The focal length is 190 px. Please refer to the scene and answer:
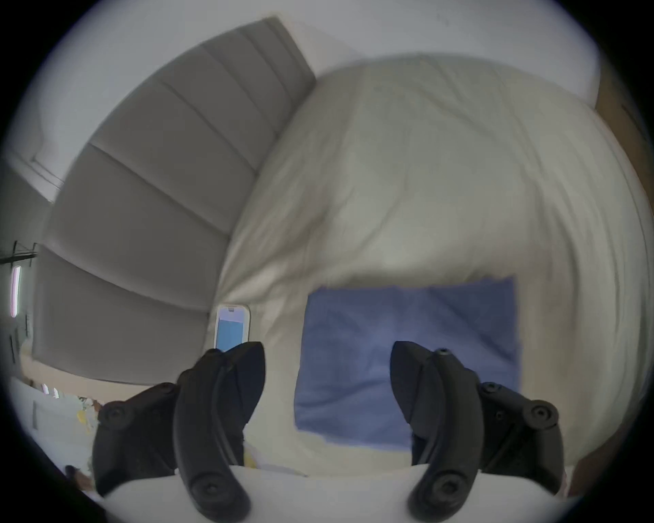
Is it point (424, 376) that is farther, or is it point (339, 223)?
point (339, 223)

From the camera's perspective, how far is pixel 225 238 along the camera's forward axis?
1.178 feet

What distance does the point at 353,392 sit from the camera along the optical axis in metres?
0.189

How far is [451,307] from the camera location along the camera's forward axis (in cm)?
18.1

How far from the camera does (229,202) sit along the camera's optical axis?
0.357 meters

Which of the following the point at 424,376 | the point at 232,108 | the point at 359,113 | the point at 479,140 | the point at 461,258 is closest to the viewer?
the point at 424,376

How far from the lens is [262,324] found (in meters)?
0.271

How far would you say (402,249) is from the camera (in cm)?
23.2

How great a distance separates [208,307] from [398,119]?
535 mm

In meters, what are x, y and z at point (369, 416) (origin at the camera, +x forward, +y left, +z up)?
(0.171, -0.049, -0.177)

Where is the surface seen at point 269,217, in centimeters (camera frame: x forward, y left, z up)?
(34.6, 10.8, 8.2)

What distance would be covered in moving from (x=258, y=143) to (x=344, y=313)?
42.9 centimetres

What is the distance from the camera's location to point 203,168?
28.5 centimetres

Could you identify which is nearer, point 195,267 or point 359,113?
point 195,267

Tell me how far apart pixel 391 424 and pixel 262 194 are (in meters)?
0.445

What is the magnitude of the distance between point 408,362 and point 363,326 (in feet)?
0.387

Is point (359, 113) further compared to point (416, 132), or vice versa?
point (359, 113)

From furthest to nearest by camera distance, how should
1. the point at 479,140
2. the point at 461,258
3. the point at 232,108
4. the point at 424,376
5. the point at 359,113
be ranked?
the point at 359,113
the point at 232,108
the point at 479,140
the point at 461,258
the point at 424,376

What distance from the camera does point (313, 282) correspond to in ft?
0.867

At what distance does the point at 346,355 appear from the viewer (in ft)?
0.668

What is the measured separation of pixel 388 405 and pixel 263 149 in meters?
0.546

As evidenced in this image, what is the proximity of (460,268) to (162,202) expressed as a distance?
0.433m

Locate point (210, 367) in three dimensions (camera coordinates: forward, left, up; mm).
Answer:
(65, 50, -45)
